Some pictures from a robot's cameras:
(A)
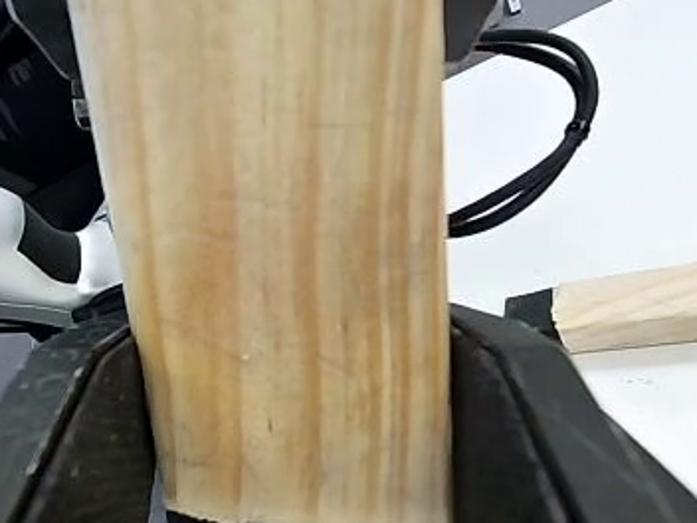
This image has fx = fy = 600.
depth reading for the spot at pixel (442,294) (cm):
7.6
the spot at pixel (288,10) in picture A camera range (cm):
7.2
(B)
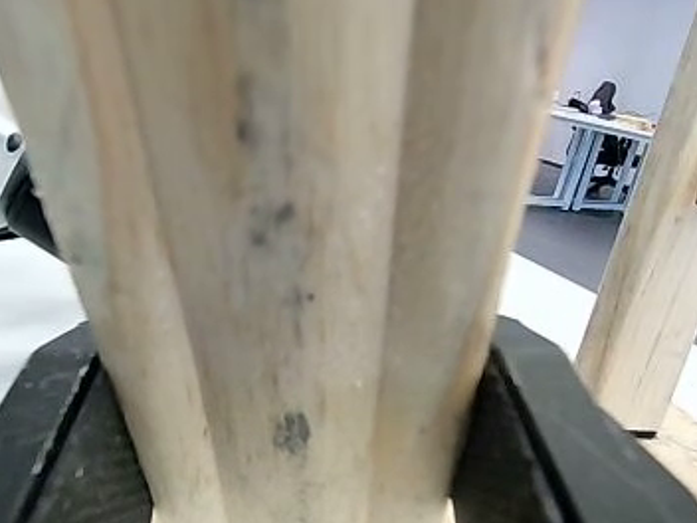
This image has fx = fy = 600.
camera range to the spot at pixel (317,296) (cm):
6.9
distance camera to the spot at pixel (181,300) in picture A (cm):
7.7
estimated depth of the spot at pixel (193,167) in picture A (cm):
7.3
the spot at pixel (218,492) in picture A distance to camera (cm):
8.4
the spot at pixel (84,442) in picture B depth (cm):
6.1
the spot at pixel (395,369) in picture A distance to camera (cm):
7.7
